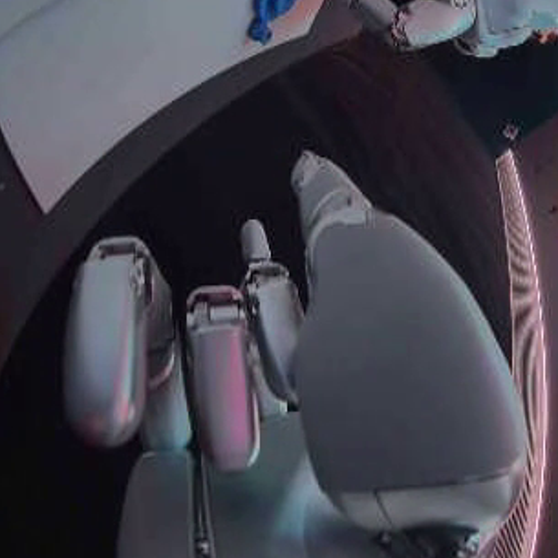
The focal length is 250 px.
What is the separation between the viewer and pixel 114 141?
0.17 metres

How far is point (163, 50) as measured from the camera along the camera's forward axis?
14.6 centimetres

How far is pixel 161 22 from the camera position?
0.410 feet

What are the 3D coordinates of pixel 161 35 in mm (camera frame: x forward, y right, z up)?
(134, -91, 134)

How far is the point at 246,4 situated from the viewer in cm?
17.5

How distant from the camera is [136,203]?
9.22 inches

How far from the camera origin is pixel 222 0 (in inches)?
5.95

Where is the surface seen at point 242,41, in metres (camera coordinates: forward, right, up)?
(0.216, -0.048, 0.201)

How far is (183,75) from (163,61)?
0.04 meters

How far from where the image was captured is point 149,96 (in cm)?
16.9

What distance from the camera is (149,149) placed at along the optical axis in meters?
0.22

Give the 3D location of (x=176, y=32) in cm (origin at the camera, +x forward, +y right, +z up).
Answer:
(14.2, -8.4, 14.4)

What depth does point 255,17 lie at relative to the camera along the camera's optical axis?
198 millimetres
